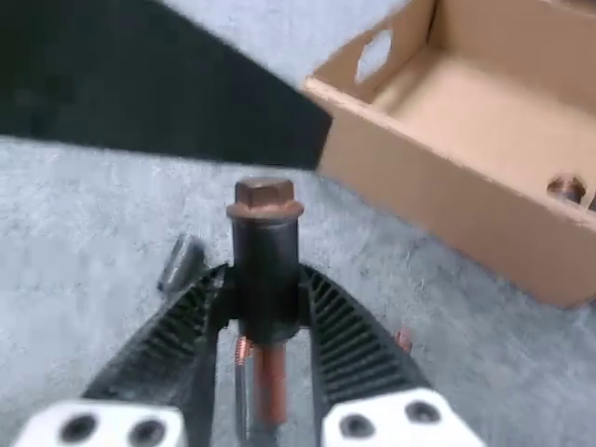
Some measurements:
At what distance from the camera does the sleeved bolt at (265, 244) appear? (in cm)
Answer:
Close to 11.8 centimetres.
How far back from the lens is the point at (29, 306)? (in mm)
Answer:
About 240 millimetres.
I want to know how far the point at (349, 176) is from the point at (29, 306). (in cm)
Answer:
About 20.1 centimetres.
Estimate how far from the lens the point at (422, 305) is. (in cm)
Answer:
The camera is 23.1 centimetres from the point at (422, 305).
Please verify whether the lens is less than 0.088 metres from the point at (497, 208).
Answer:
nope
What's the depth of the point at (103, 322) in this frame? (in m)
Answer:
That's 0.235 metres.
